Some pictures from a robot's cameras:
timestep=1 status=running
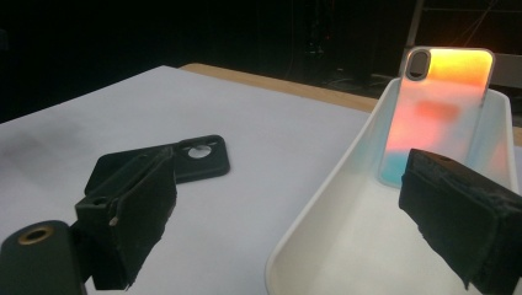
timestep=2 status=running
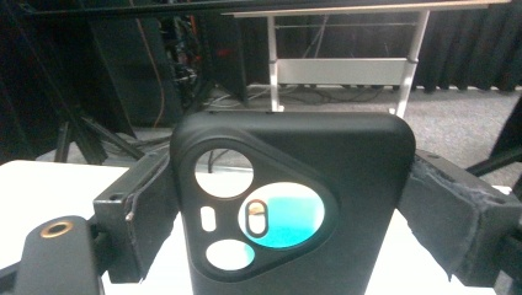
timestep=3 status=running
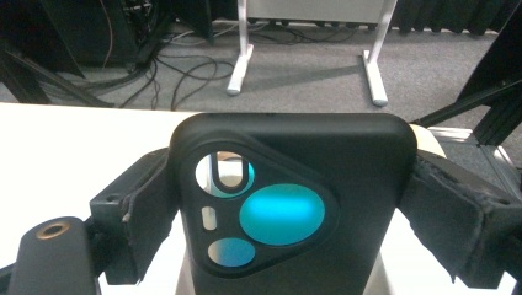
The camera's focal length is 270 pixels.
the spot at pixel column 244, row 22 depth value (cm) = 146.5
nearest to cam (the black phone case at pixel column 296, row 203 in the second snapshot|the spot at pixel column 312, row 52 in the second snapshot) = black phone case at pixel column 296, row 203 in the second snapshot
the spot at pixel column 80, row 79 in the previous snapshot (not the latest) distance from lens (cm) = 132.4
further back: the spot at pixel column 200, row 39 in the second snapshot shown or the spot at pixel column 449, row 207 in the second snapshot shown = spot at pixel column 200, row 39 in the second snapshot shown
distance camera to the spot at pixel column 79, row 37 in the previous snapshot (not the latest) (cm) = 119.4
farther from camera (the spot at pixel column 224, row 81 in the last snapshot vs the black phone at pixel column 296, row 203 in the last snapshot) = spot at pixel column 224, row 81 in the last snapshot
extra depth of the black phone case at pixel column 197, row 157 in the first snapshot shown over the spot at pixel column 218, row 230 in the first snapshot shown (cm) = 9.2
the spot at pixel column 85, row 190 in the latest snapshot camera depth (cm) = 26.0
